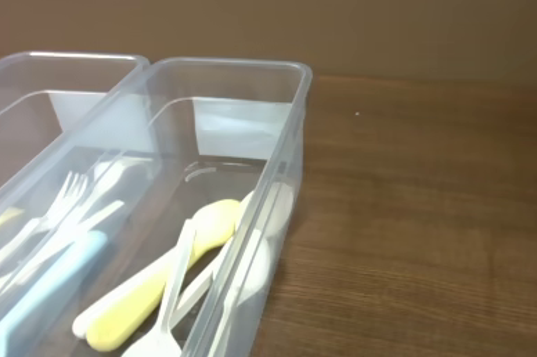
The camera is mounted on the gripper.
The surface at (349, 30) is 5.3 cm above the table.
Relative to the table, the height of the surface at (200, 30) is 4.2 cm.
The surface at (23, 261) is 0.0 cm above the table.
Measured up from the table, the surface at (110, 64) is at 8.8 cm.
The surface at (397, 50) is 3.2 cm above the table.
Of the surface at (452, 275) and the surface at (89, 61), the surface at (89, 61) is higher.
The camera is 23.5 cm above the table.
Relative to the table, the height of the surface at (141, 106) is 6.4 cm.
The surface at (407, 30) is 5.7 cm above the table.
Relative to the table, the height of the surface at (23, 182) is 6.6 cm.
